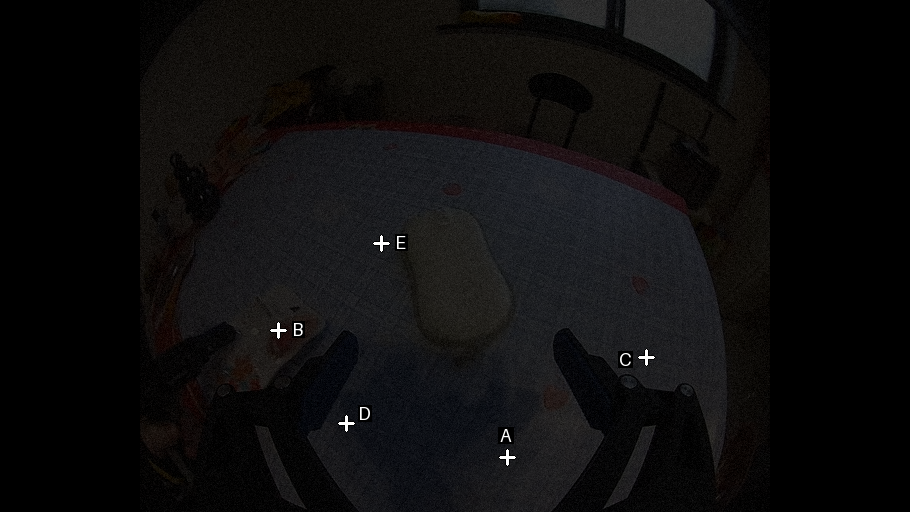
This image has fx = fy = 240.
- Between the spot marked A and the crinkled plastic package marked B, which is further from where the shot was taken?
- The crinkled plastic package marked B
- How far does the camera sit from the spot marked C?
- 17.4cm
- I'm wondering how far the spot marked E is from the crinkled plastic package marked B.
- 15.7cm
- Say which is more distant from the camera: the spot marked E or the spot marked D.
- The spot marked E
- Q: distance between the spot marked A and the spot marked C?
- 16.7cm
